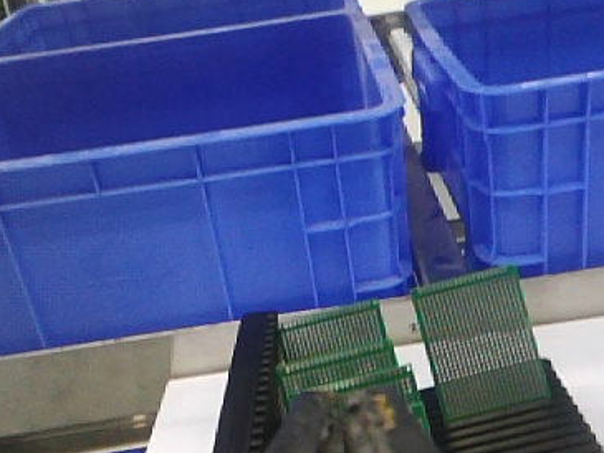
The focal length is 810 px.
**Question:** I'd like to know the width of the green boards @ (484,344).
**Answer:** approximately 5.8 centimetres

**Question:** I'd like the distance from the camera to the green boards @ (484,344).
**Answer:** approximately 44.5 centimetres

